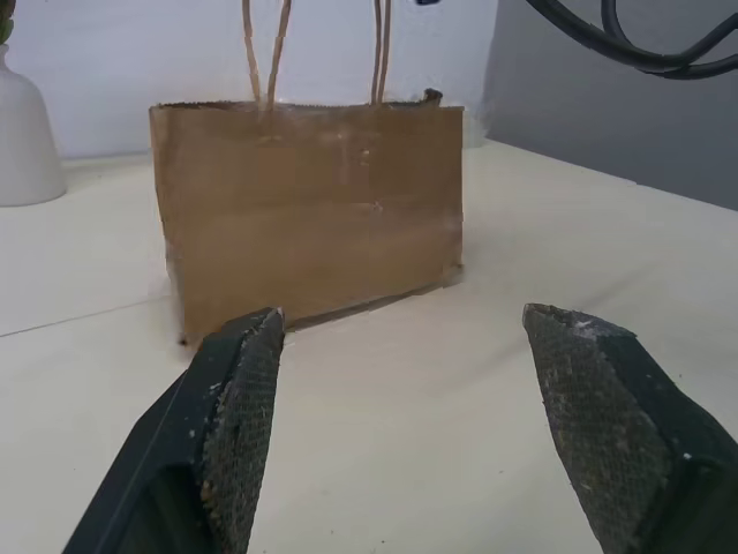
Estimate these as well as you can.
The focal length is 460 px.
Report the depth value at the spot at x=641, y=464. 6.2 cm
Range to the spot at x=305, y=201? 27.6 cm
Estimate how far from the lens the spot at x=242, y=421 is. 7.1 cm
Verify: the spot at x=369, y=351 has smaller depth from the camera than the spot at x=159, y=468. no
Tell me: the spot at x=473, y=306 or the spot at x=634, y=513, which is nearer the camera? the spot at x=634, y=513
